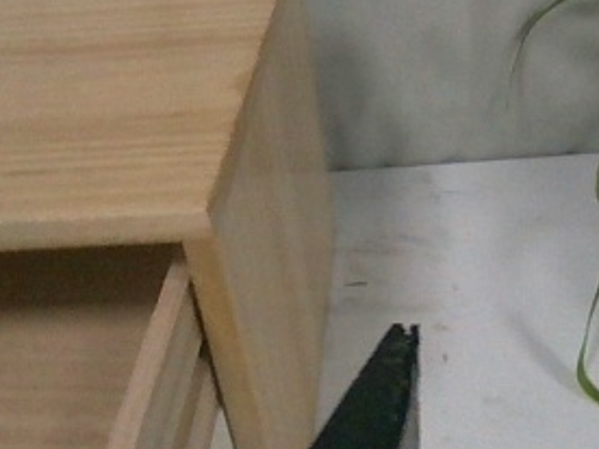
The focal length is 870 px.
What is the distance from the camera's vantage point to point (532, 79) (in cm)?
59.7

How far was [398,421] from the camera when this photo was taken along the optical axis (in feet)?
0.27

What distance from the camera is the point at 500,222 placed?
59.4cm

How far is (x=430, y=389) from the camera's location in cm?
48.7

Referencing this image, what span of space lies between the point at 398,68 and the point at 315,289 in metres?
0.19

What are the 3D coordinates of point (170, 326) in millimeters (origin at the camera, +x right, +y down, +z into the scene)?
(-40, 32, 286)

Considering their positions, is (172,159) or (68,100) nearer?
(172,159)

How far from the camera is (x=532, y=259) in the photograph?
558 millimetres

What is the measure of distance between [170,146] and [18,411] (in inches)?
4.41

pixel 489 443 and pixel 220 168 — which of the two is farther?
pixel 489 443

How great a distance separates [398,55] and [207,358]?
33.2cm

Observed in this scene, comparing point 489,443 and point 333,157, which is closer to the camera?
point 489,443

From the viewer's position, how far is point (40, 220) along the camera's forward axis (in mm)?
288

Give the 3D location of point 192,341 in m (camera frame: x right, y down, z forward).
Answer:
(-0.035, 0.039, 0.306)

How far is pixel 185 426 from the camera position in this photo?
299 millimetres

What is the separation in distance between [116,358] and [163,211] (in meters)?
0.09

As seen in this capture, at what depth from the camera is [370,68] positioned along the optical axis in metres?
0.60

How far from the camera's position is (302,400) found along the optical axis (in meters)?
0.43

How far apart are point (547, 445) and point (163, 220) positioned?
0.26 m

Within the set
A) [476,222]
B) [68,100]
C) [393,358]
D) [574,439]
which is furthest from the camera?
[476,222]

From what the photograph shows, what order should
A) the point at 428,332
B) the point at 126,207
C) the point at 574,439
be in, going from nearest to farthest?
the point at 126,207, the point at 574,439, the point at 428,332

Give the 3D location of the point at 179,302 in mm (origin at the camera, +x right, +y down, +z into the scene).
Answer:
(-38, 25, 295)

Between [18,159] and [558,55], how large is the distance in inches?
15.46
